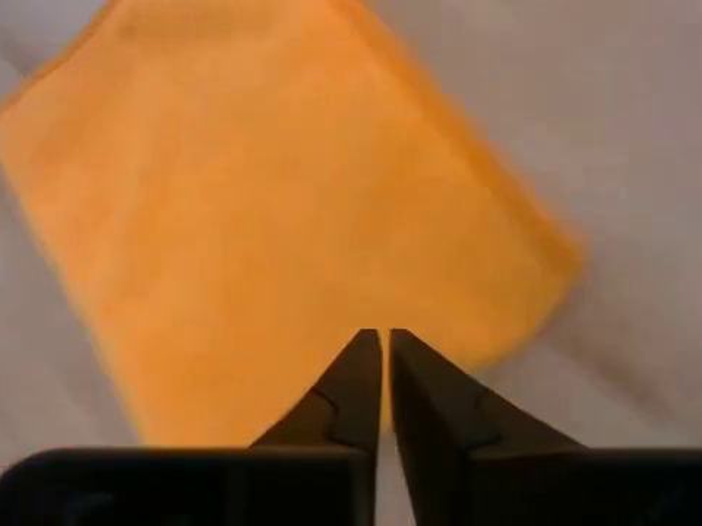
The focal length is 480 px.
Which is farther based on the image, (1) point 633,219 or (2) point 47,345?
(2) point 47,345

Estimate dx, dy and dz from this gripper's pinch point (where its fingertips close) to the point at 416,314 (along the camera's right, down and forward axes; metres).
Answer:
(0.010, -0.003, 0.036)

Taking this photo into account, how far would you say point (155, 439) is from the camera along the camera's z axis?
172 millimetres

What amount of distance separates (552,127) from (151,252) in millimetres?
144

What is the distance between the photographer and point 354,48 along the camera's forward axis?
6.40 inches

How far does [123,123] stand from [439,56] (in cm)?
12.8

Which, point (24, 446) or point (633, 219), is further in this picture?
point (24, 446)

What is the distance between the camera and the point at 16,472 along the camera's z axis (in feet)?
0.12

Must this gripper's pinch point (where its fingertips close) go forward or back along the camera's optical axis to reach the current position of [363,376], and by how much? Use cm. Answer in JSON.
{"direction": "back", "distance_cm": 2.9}

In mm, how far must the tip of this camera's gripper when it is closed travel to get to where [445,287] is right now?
41

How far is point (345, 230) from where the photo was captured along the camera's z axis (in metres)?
0.15

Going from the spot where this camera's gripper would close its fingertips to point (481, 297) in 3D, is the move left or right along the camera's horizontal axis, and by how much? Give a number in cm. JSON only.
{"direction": "right", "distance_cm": 2.9}

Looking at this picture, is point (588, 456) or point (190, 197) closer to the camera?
point (588, 456)

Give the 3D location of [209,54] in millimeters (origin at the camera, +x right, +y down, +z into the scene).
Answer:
(-54, -79, 180)

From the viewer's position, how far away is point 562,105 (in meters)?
0.14

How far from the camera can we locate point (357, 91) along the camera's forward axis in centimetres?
15.9

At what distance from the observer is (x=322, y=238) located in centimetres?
15.5

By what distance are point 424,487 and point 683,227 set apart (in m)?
0.10

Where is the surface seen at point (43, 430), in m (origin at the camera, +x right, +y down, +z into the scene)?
(-0.139, 0.076, 0.210)

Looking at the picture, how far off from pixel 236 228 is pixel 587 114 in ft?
0.38

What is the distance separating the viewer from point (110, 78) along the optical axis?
201 mm

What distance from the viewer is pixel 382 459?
0.493 ft

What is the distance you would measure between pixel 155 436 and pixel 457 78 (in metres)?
0.16

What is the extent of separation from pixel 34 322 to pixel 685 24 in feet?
0.89

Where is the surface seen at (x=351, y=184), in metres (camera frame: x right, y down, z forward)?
(0.000, -0.025, 0.155)

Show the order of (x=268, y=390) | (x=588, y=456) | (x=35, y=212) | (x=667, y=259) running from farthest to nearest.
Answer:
(x=35, y=212), (x=268, y=390), (x=667, y=259), (x=588, y=456)

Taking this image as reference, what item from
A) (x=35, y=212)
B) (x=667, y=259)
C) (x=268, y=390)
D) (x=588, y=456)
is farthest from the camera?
(x=35, y=212)
